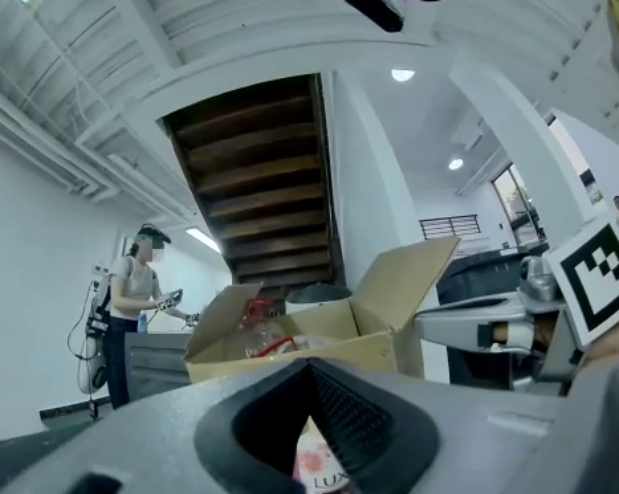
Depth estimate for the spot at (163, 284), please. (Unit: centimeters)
241.8 centimeters.
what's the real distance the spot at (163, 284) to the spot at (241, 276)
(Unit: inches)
49.5 inches.
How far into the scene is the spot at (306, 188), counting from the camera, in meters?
1.831 meters.
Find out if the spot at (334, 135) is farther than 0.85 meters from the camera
Yes.
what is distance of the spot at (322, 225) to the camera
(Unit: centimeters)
206.4 centimeters.
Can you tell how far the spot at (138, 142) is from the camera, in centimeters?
145.3 centimeters.
